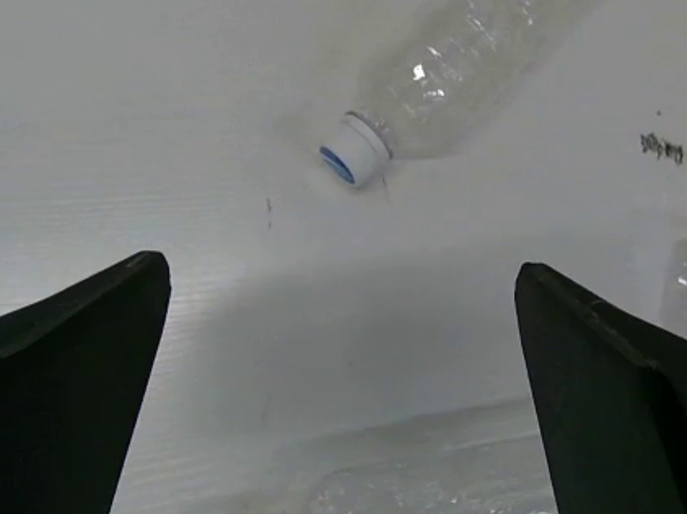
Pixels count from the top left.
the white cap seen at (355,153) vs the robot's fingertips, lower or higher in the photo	higher
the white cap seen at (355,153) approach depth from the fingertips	13.9 centimeters
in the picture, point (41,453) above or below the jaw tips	below
